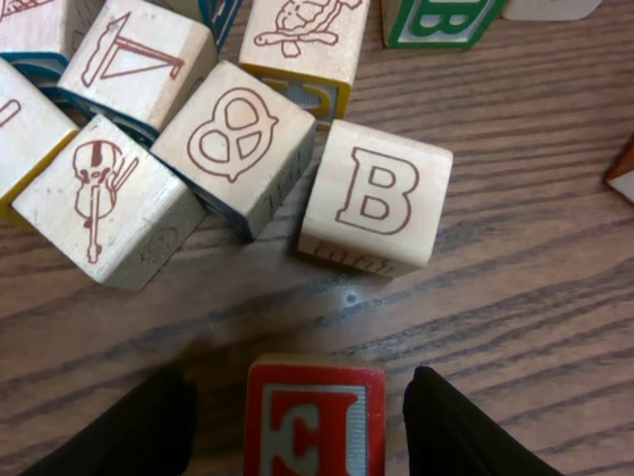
Test item: indicate whether the brown drawing seen at (230, 140) is located left or right of the gripper.
[A] right
[B] left
Answer: [B] left
How far forward until the jaws are level with the brown drawing seen at (230, 140)?
[A] 3 cm
[B] 2 cm
Answer: [A] 3 cm
Please say distance from gripper finger tip until the red-lettered cube seen at (316, 396). (Unit: centimetres) No need to be exact.
Answer: 1 cm
Homework: given the wrist camera view, must the robot's hand move up or down to point directly at the brown drawing seen at (230, 140)?
[A] down
[B] up
Answer: [B] up
